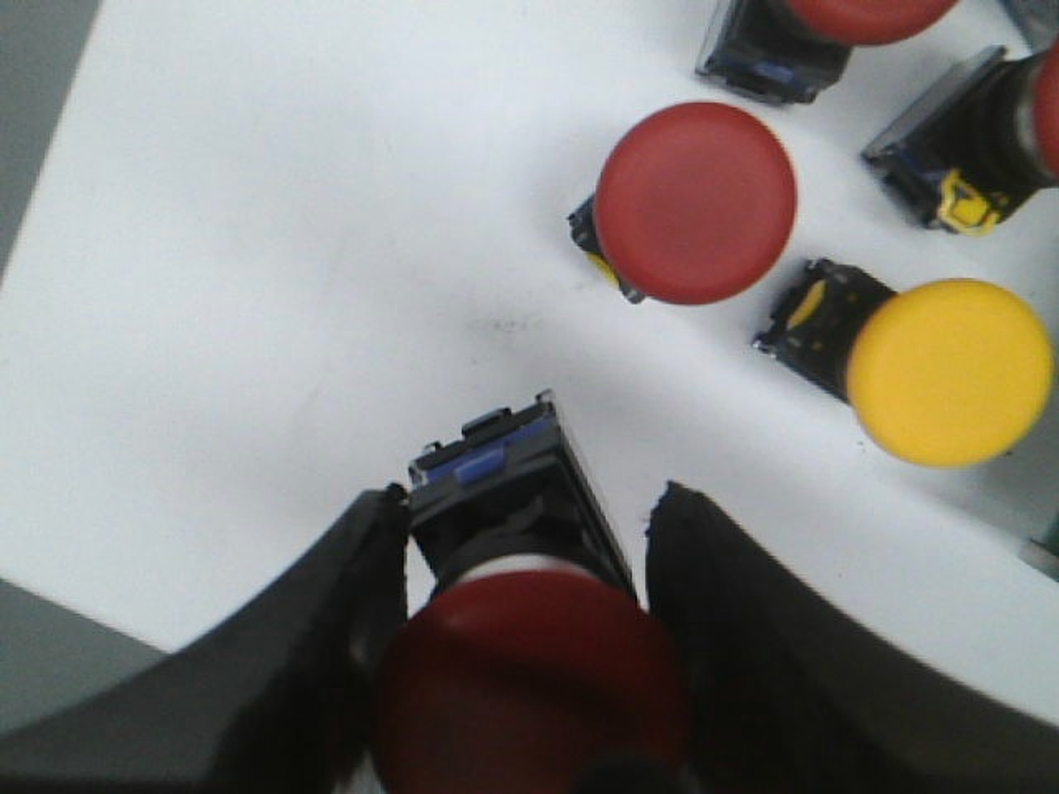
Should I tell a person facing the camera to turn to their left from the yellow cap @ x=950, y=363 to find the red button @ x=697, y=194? No.
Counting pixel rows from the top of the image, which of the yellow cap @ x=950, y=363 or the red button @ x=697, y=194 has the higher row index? The yellow cap.
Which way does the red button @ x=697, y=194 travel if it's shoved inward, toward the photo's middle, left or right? Left.
